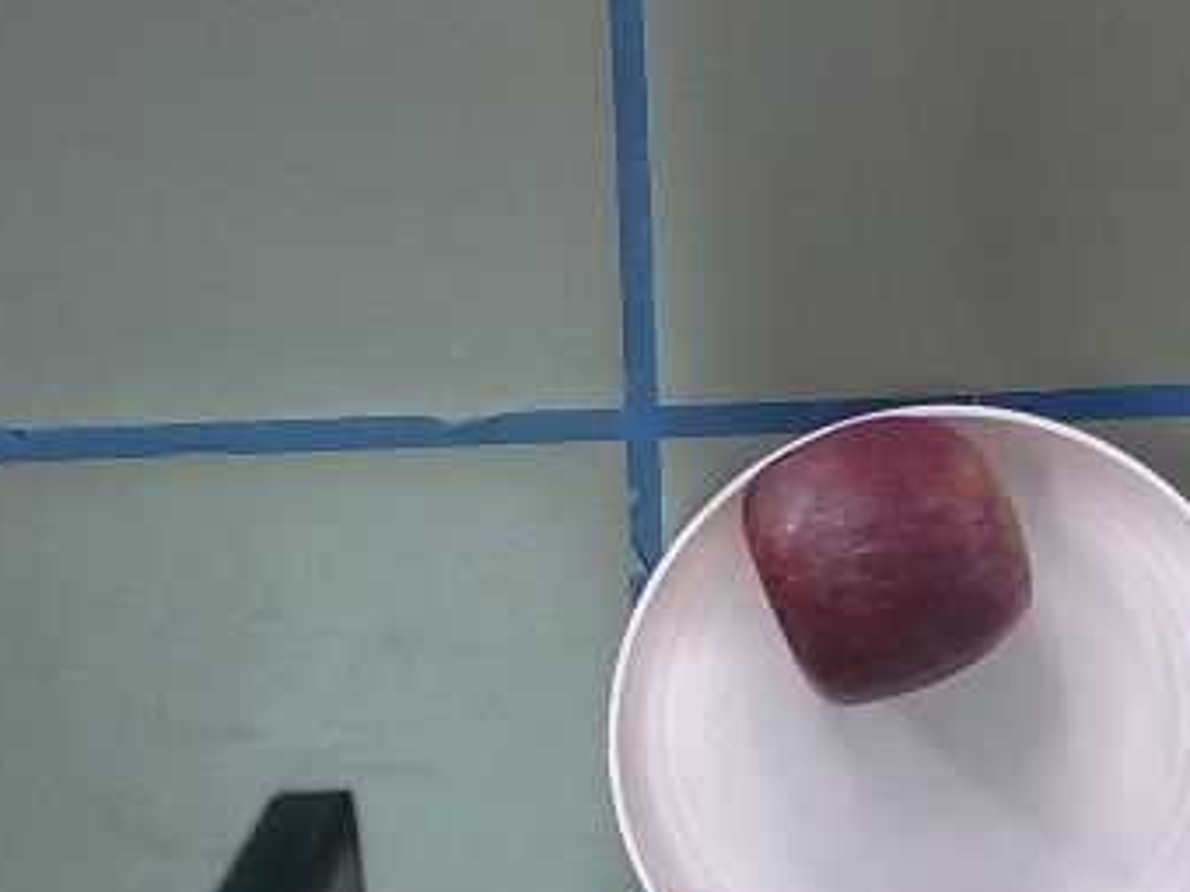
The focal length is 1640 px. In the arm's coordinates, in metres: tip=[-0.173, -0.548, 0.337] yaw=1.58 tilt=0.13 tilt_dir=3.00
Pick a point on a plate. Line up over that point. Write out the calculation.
Plate: at (957, 876)
Spot straight below the gripper: (780, 504)
Offset right in the picture ≈ 0.054 m
Offset up in the picture ≈ -0.124 m
Picture right, in the arm's axes = (cos(yaw), sin(yaw)) = (cos(1.58), sin(1.58)) = (-0.009, 1.000)
Picture up, in the arm's axes = (-sin(yaw), cos(yaw)) = (-1.000, -0.009)
Move = offset right · picture right + offset up · picture up = 0.054 · (-0.009, 1.000) + (-0.124) · (-1.000, -0.009) = (0.124, 0.055) m
Goal = tip + move = (-0.173, -0.548) + (0.124, 0.055) = (-0.049, -0.493) m
Distance to move = √(0.124² + 0.055²) = 0.136 m
Lined up before the move (within 0.02 m)? 0.136 ≥ 0.02, so no
